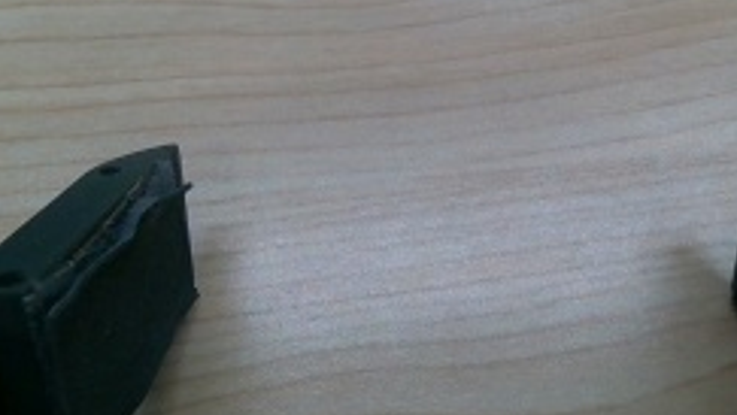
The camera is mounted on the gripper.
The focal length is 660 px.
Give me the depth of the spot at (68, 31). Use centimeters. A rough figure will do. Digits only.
16

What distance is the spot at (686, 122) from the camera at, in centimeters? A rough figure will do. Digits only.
14

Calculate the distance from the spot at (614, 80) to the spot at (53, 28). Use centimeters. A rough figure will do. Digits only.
13

